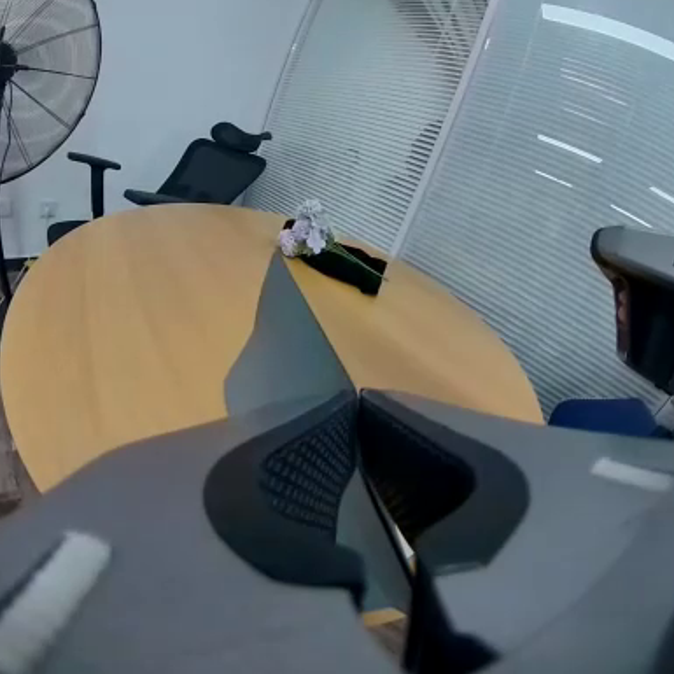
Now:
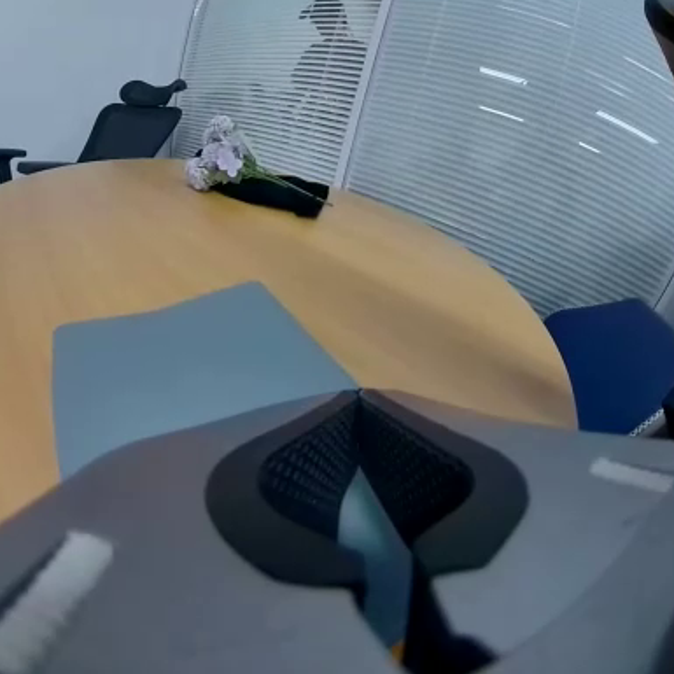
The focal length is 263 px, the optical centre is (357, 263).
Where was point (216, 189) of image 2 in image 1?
[300, 258]
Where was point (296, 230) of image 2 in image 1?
[360, 305]
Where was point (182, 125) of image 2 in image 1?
[265, 173]
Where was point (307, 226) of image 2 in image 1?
[368, 302]
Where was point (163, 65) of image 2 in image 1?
[249, 105]
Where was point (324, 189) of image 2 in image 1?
[385, 265]
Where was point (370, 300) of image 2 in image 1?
[411, 379]
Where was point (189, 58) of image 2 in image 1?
[277, 105]
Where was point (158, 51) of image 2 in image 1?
[246, 92]
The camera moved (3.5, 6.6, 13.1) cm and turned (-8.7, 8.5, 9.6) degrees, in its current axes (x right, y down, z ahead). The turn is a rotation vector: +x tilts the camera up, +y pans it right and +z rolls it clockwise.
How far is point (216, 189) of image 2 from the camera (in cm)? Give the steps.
In image 1: (300, 258)
Lens distortion: too large to triangulate
Estimated depth ≈ 47.5 cm
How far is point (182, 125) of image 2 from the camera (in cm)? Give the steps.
In image 1: (265, 173)
Lens distortion: too large to triangulate
Estimated depth ≈ 115.4 cm
